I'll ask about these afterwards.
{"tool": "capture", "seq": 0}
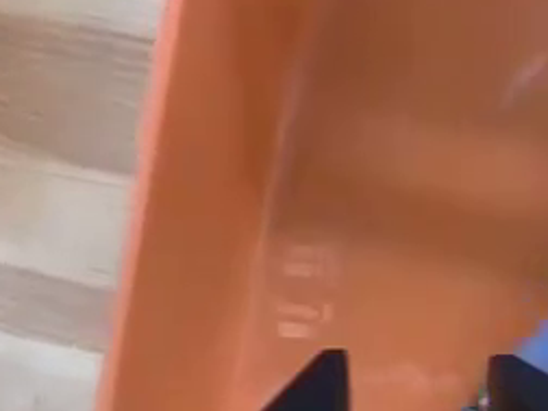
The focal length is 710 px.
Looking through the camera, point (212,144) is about 0.14 m away.
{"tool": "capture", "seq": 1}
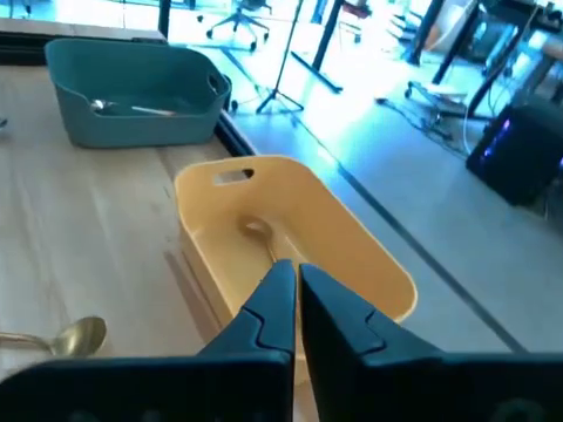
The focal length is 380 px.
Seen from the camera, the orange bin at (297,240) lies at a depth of 0.41 m.
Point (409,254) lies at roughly 1.86 m from the camera.
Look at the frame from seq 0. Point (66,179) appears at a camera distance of 0.18 m.
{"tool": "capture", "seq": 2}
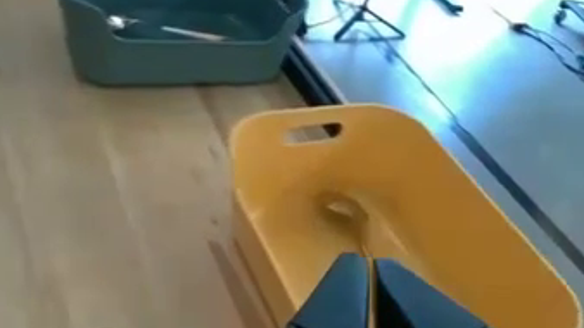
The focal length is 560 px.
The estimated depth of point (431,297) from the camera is 0.08 m.
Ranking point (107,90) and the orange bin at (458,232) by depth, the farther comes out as point (107,90).
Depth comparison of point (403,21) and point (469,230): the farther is point (403,21).
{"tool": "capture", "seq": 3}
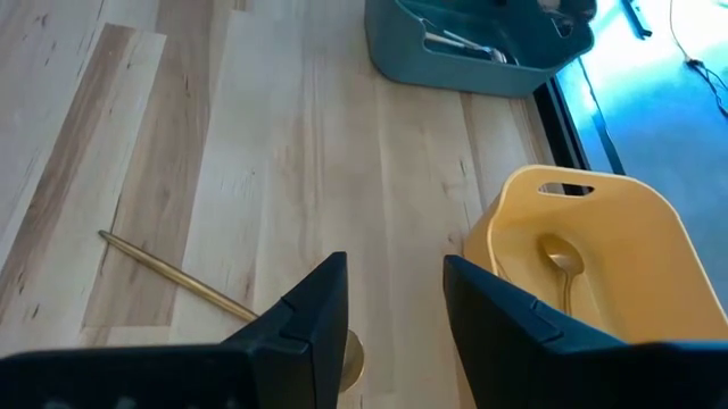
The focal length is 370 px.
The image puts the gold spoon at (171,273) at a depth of 0.22 m.
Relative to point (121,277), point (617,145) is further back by 1.62 m.
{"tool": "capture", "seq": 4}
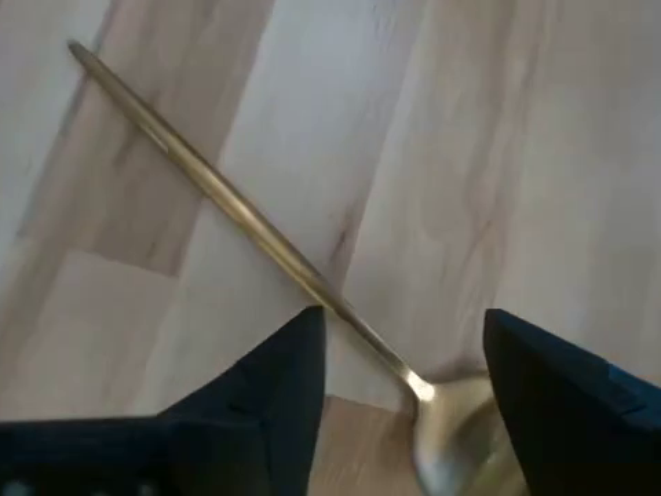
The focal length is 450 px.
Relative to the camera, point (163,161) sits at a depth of 0.13 m.
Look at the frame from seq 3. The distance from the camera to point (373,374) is 0.23 m.
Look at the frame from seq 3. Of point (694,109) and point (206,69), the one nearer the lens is point (206,69).
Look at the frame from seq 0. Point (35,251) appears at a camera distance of 0.18 m.
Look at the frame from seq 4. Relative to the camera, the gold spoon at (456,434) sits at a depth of 0.12 m.
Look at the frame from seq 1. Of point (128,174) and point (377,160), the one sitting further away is point (377,160).
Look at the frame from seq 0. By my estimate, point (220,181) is 0.15 m from the camera.
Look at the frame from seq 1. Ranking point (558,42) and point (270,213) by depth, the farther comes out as point (558,42).
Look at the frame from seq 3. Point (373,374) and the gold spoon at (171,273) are 0.14 m apart.
